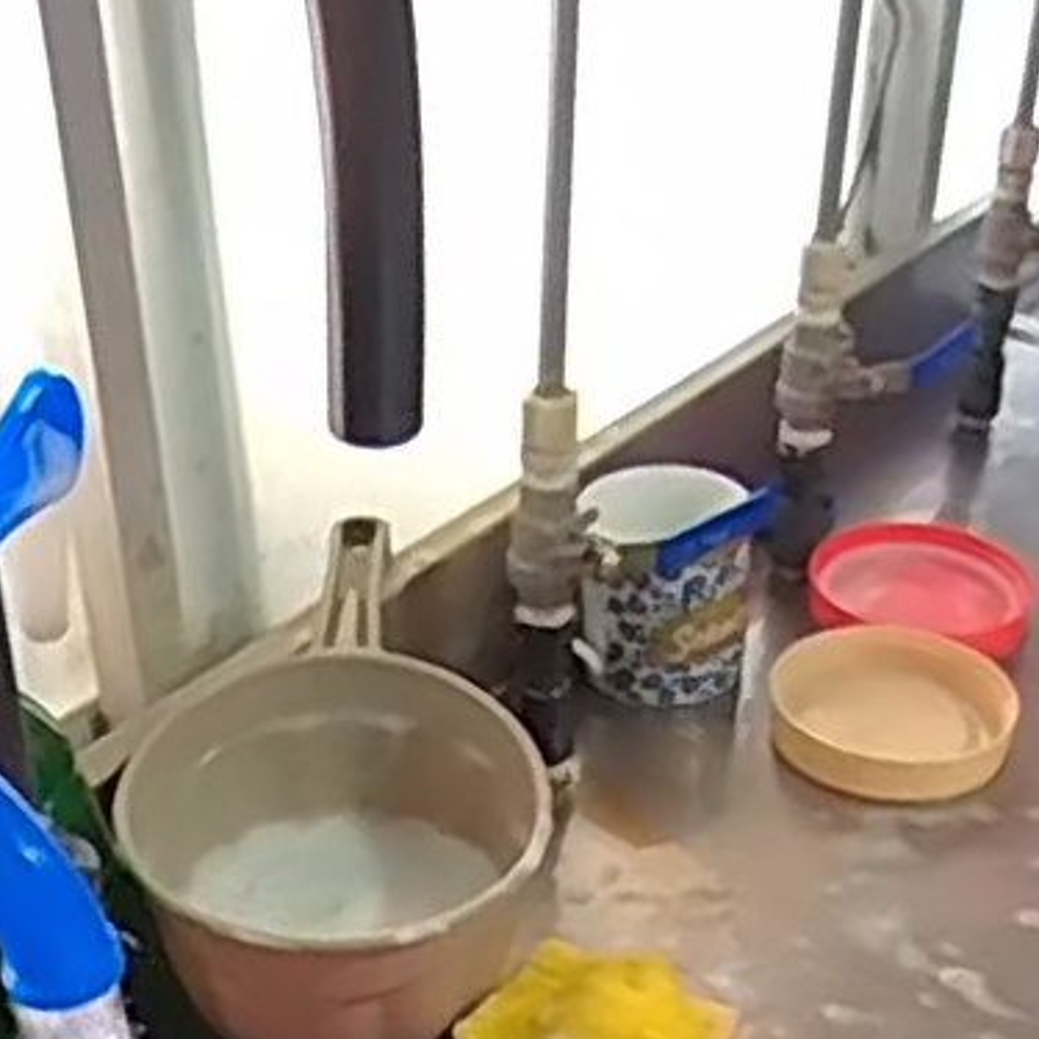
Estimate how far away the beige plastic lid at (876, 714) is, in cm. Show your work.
Edges: (767, 711), (1019, 711)
True span ≈ 12.8 cm
Span in the image = 1019 - 767 = 252 px
Focal length ≈ 1780 px
Depth = focal length × true span / span in the image = 1780 × 12.8 / 252 = 90.4 cm
